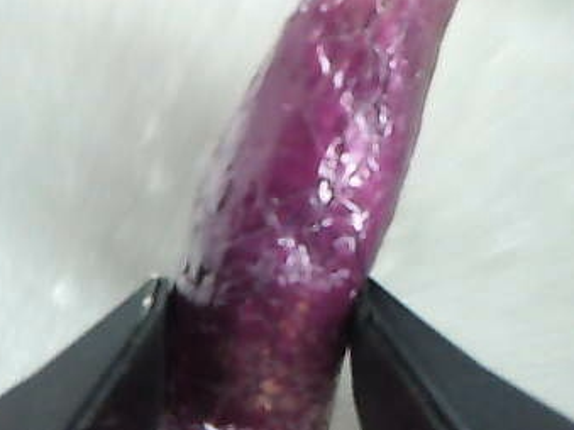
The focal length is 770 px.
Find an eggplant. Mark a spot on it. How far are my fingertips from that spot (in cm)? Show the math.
Where the fingertips would meet: pixel (257, 300), depth ≈ 13.3 cm
Eggplant: pixel (300, 193), depth ≈ 10.8 cm
Forward = object depth - fingertip depth = 10.8 - 13.3 = -2.5 cm
Right of the fingertips ≈ 0.6 cm
Down from the fingertips ≈ -2.0 cm
Distance = √(forward² + right² + down²) = √((-2.5)² + 0.6² + (-2.0)²) = 3.3 cm
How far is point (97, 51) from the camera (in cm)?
46.7
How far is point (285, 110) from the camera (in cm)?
11.1
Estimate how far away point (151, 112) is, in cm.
44.3
